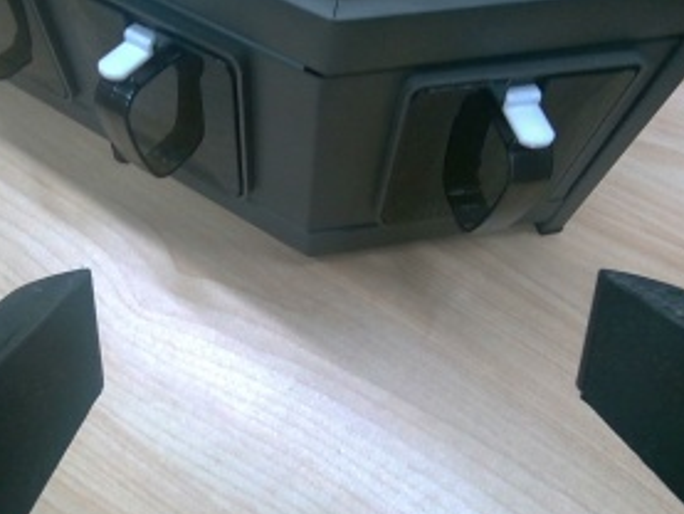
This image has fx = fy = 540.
The photo places pixel x=77, y=438 at a depth of 198 millimetres.
The depth at pixel x=265, y=13 is 147 millimetres.
The distance from the camera to pixel x=514, y=132 is 171 millimetres.
In the comparison between pixel x=611, y=347 and pixel x=354, y=446, the closer to the camera is pixel x=611, y=347.
